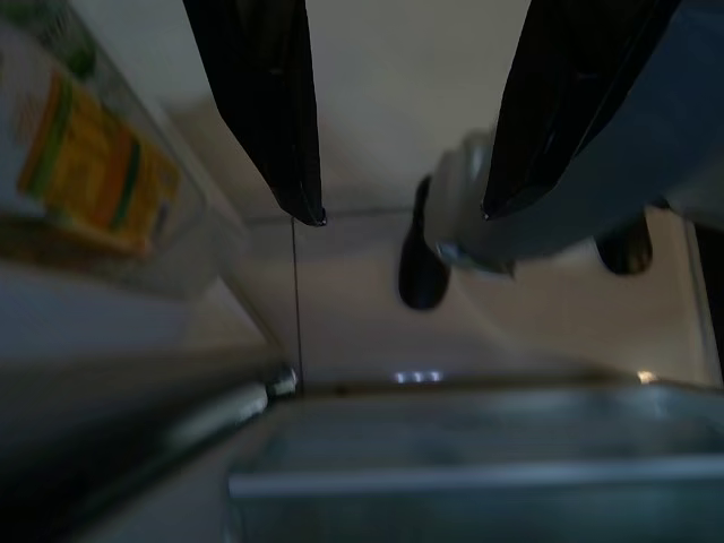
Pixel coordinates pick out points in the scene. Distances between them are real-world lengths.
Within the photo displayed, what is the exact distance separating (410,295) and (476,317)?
9.5 centimetres

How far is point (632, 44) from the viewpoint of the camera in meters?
0.065

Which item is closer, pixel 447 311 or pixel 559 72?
pixel 559 72

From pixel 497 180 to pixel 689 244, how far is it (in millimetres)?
642

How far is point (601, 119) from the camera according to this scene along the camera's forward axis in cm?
7.4

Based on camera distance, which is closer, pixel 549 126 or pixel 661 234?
pixel 549 126

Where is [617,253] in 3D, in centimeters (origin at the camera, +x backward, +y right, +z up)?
(-60.1, 34.3, 3.4)

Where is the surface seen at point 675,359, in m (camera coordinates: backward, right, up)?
(-0.584, 0.411, -0.105)

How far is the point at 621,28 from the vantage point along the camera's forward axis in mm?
65

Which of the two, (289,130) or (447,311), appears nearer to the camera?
(289,130)

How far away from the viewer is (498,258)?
1.056 ft

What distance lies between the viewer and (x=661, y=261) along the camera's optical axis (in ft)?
1.977

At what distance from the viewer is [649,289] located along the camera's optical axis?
599 millimetres

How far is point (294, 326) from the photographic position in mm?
619

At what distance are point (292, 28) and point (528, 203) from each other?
0.061 meters

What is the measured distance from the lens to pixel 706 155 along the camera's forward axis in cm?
16.1

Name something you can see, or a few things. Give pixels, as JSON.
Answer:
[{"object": "yellow carton", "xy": [95, 170]}]

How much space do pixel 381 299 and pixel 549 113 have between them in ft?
1.811
